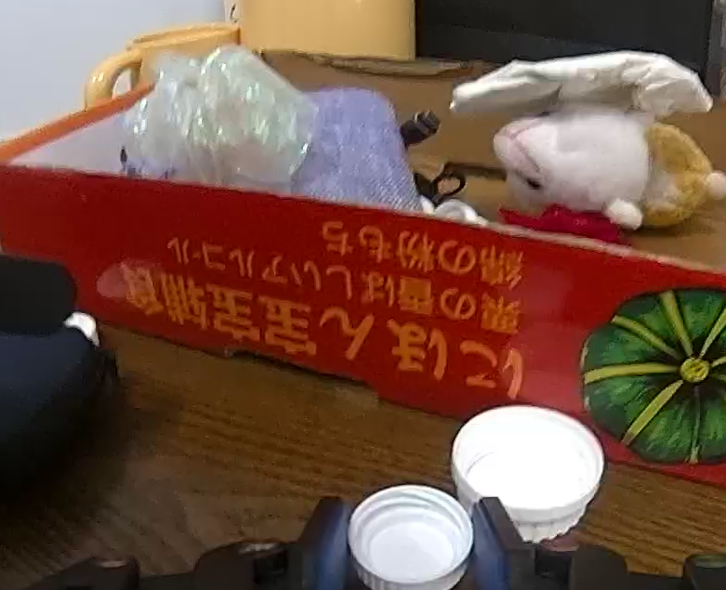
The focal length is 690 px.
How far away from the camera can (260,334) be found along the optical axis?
9.18 inches

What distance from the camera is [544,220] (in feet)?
0.833

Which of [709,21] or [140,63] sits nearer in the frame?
[709,21]

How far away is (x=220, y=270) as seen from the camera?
0.741 feet

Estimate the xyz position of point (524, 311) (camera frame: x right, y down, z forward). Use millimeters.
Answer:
(43, 4, 182)

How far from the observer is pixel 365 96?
1.044 ft

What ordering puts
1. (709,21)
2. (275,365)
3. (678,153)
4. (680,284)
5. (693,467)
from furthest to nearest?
1. (709,21)
2. (678,153)
3. (275,365)
4. (693,467)
5. (680,284)

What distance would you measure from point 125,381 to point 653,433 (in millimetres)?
181

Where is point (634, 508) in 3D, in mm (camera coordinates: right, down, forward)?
(76, 60, 178)

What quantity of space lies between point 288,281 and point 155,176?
6.1 centimetres

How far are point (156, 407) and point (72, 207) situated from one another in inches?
3.31

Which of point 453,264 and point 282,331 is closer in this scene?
point 453,264

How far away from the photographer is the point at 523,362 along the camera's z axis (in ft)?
0.624

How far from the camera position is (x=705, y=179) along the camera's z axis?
0.304m

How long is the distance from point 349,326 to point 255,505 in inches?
2.43

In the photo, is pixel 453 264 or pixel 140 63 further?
pixel 140 63

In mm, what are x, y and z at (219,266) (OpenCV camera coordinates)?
(-47, -10, 225)

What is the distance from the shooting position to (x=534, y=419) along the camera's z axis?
0.189 m

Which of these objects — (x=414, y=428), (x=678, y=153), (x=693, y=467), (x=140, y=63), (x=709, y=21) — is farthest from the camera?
(x=140, y=63)

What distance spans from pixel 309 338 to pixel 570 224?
0.107 m

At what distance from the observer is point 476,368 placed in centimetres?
19.9

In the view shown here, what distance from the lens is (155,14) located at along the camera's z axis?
0.889 meters

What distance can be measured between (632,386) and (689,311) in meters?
0.029
